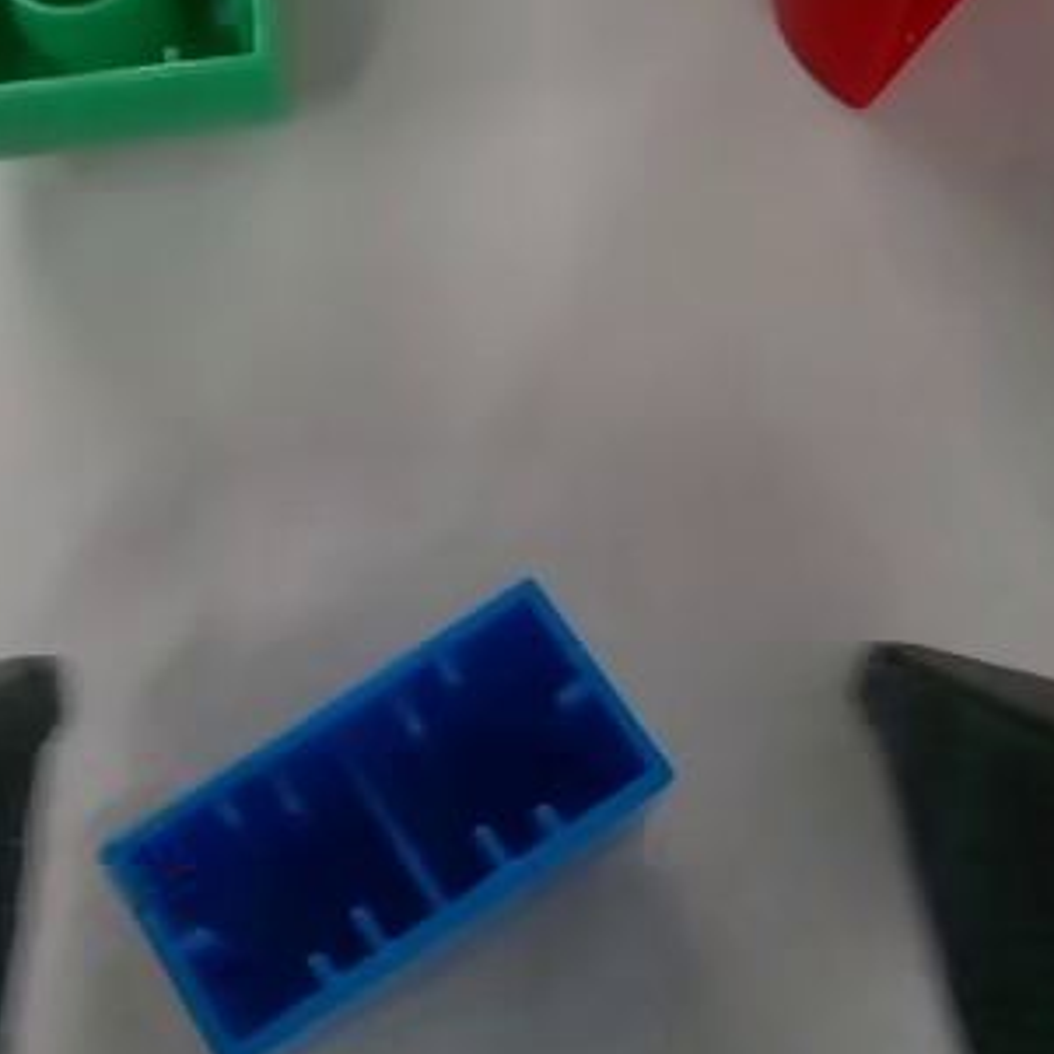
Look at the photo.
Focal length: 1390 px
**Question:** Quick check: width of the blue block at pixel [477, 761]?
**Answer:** 1.7 cm

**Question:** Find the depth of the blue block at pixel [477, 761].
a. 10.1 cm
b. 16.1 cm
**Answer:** a

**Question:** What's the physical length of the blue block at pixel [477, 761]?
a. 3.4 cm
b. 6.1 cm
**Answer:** a

